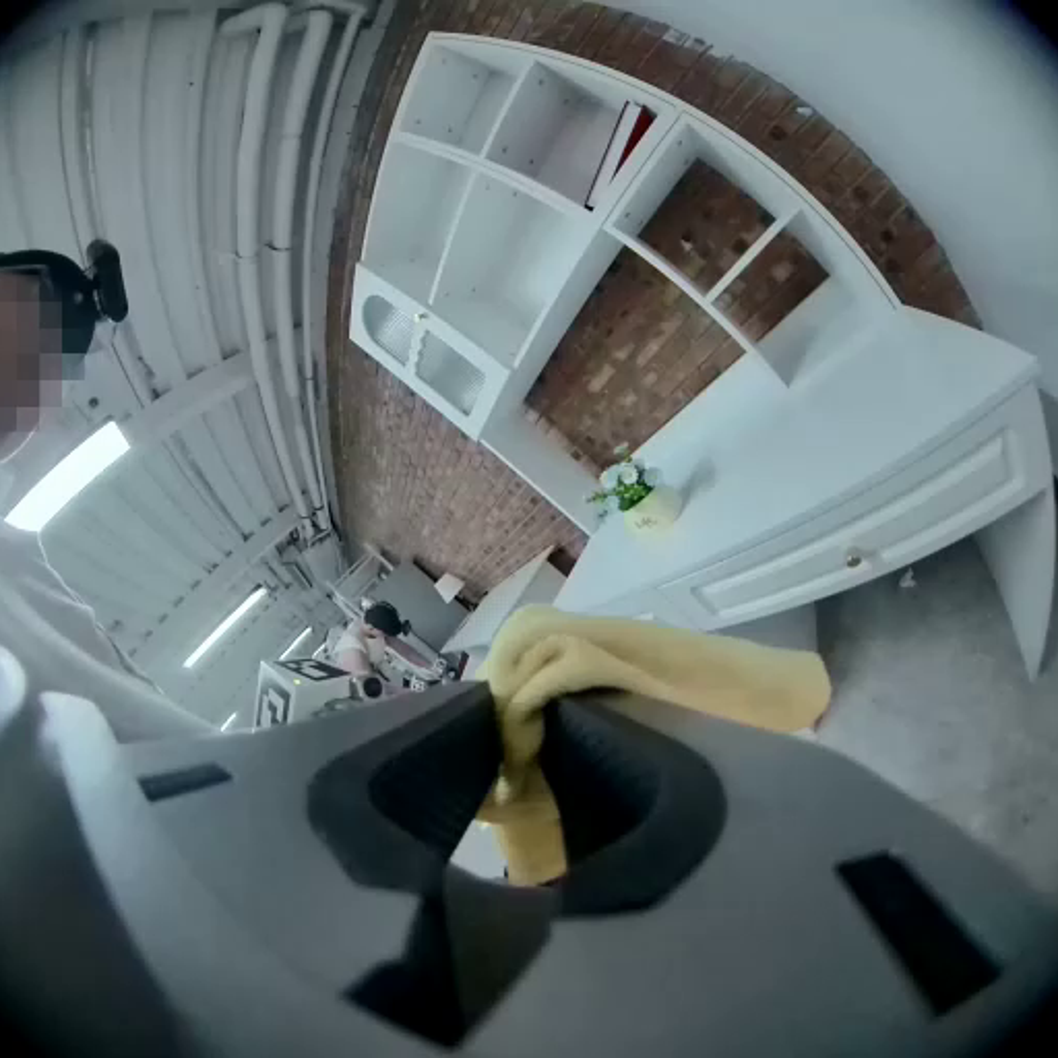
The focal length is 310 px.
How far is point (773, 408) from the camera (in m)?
0.510
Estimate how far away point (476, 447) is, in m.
1.557
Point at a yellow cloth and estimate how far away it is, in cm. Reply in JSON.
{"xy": [546, 651], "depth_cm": 10.1}
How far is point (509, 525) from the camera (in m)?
1.833
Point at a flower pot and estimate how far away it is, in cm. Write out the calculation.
Location: (658, 513)
Endpoints: (630, 531), (678, 495)
Size in pixels = √((678 − 630)² + (531 − 495)²) = 60 px
Physical size ≈ 12.7 cm
Depth = focal length × physical size ÷ size in pixels = 310 × 12.7 ÷ 60 = 65.6 cm
